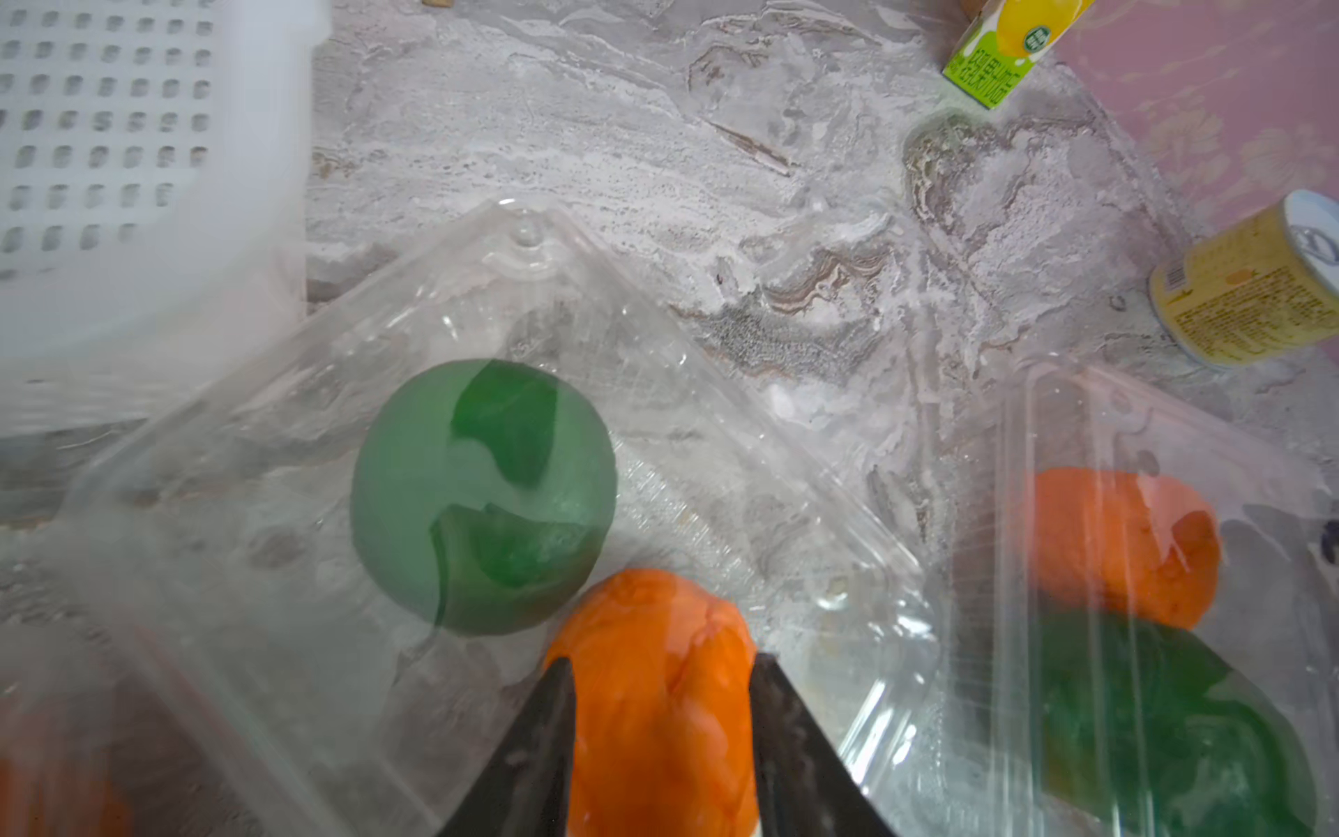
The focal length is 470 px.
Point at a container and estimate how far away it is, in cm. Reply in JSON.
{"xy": [351, 710], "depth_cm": 14.0}
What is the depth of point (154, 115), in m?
0.18
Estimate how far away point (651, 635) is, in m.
0.11
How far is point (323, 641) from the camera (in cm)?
14.4
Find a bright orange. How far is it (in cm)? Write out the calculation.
Position in the image: (1127, 547)
Endpoints: (1119, 612), (1132, 473)
Size in pixels = √((1132 - 1119)² + (612 - 473)²) = 140 px
Actual size ≈ 5.2 cm
Distance from the camera = focal length · actual size / size in pixels = 470 · 5.2 / 140 = 17.5 cm
